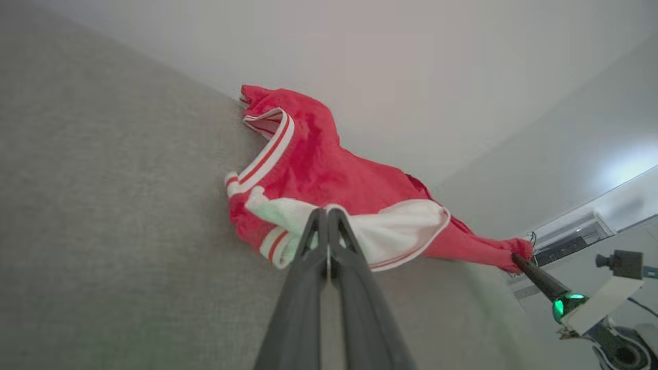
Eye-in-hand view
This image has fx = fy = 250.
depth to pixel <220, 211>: 8.7 inches
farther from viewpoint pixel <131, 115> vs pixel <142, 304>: pixel <131, 115>
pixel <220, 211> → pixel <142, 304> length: 3.5 inches
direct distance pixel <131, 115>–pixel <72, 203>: 4.4 inches
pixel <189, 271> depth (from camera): 6.8 inches
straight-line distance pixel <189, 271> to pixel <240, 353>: 2.5 inches
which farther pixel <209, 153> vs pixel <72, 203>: pixel <209, 153>
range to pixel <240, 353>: 6.2 inches
